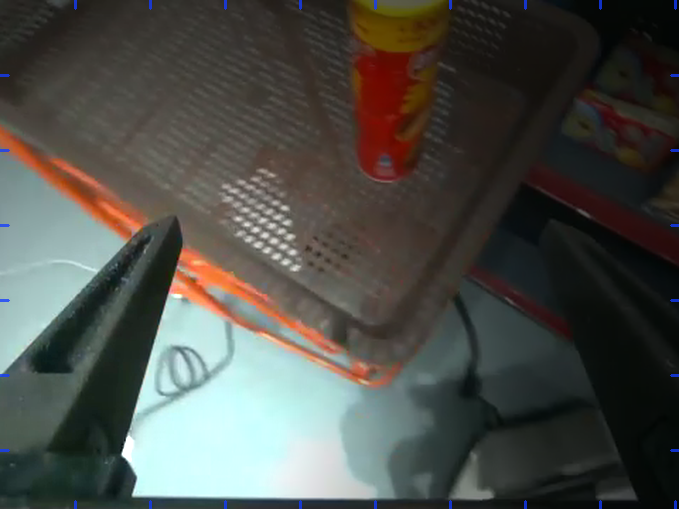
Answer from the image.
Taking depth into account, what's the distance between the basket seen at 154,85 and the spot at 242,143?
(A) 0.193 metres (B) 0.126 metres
(B)
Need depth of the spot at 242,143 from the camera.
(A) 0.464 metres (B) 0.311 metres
(A)
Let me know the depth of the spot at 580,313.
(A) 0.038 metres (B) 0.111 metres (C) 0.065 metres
(B)
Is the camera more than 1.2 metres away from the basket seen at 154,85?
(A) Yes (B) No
(B)
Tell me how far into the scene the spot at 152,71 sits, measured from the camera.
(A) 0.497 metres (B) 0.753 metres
(A)
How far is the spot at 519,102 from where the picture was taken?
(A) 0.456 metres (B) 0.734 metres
(A)
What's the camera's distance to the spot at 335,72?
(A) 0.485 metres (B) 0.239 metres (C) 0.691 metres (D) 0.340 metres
(A)
